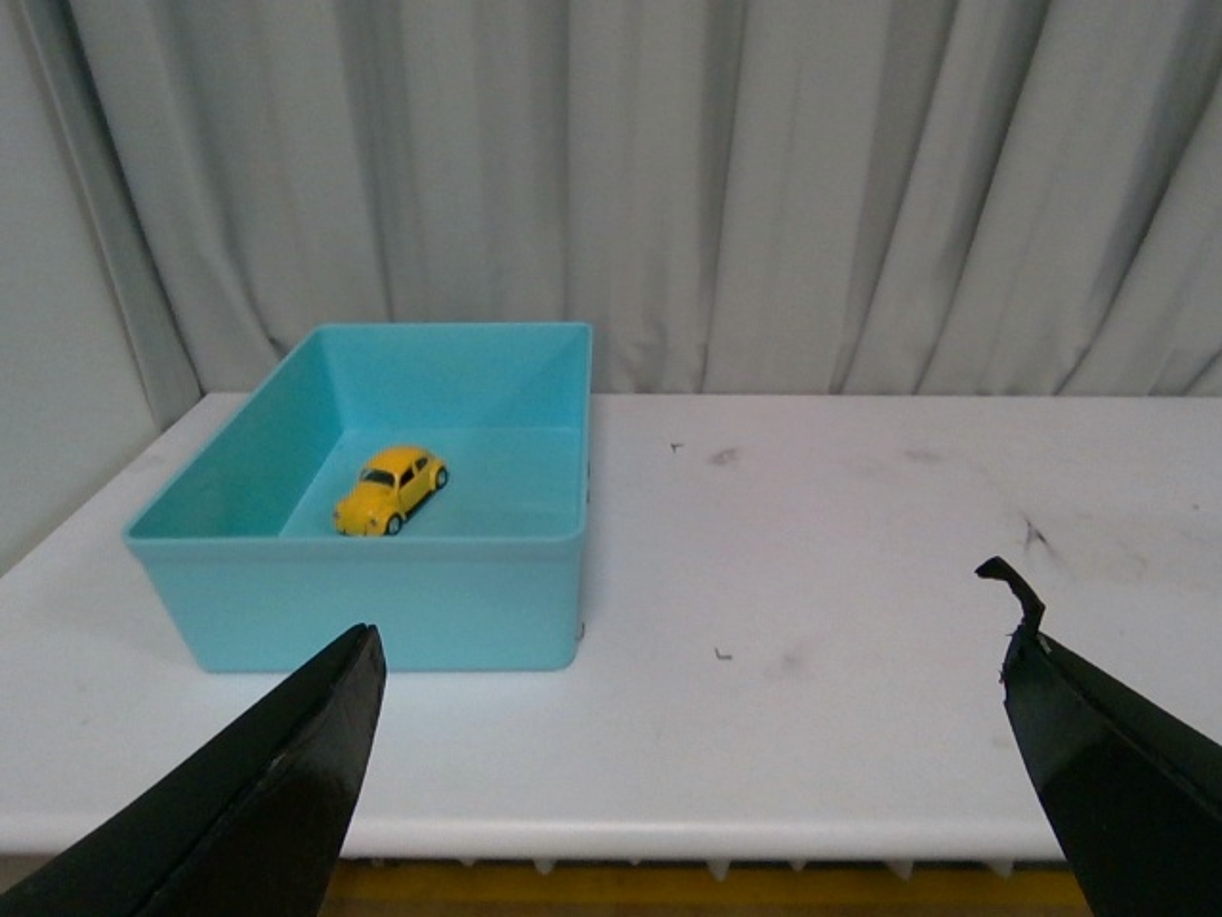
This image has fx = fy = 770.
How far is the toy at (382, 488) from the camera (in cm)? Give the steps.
Physical size ≈ 4.6 cm
Edge pixels: (363, 469), (409, 515)
Size in pixels = √((409 - 363)² + (515 - 469)²) = 65 px
Distance = focal length × physical size / size in pixels = 770 × 4.6 / 65 = 54.5 cm
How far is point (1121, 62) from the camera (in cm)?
54.6
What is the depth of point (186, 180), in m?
0.60
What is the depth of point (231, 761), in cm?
7.3
